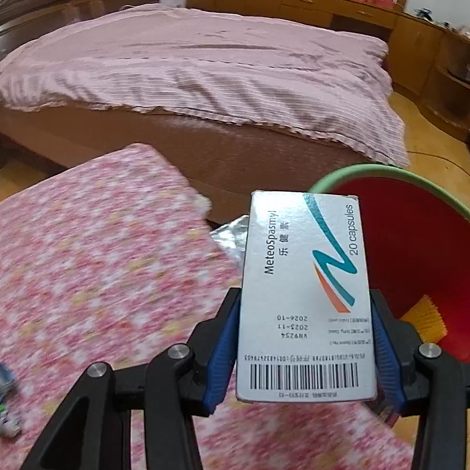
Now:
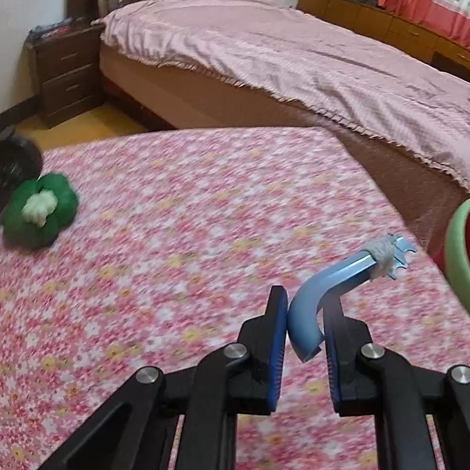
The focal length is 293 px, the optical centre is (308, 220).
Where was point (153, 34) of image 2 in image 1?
[30, 78]
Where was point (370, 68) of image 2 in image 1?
[247, 47]
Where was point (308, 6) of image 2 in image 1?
[197, 1]
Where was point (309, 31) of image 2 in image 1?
[189, 26]
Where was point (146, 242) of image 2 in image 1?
out of view
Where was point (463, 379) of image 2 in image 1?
on the gripper
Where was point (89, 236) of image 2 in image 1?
out of view
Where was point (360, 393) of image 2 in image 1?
on the gripper
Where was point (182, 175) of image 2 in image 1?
out of view
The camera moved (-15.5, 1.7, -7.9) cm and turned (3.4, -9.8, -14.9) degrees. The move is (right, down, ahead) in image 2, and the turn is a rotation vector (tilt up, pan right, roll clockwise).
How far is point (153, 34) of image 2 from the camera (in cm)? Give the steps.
Same point in image 1: (30, 78)
Lens distortion: too large to triangulate
Depth by eye ≈ 99.7 cm
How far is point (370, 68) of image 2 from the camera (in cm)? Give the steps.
Same point in image 1: (247, 47)
Lens distortion: too large to triangulate
Depth by eye ≈ 110.0 cm
